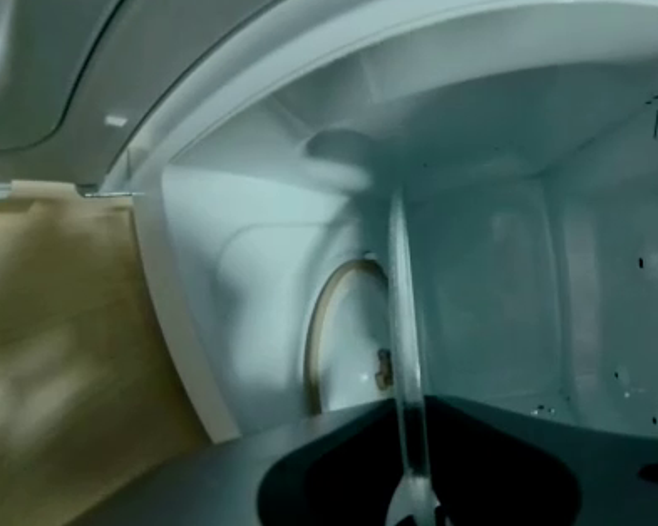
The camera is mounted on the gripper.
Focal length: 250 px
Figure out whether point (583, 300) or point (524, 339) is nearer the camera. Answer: point (583, 300)
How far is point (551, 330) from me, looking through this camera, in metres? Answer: approx. 0.201 metres
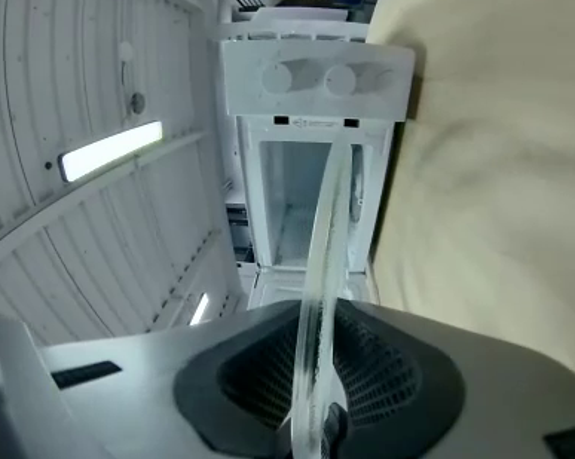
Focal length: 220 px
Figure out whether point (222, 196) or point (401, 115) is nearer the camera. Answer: point (401, 115)
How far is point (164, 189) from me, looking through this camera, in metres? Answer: approx. 2.866 metres
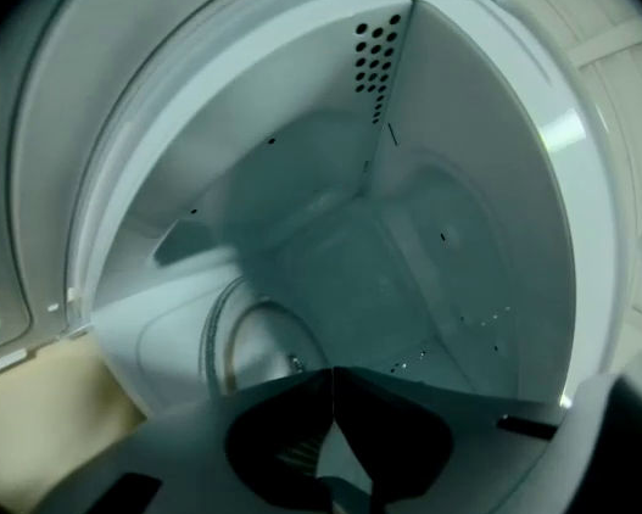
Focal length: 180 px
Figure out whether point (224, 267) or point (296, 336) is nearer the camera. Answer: point (224, 267)
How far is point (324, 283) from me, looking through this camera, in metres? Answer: approx. 0.278 metres
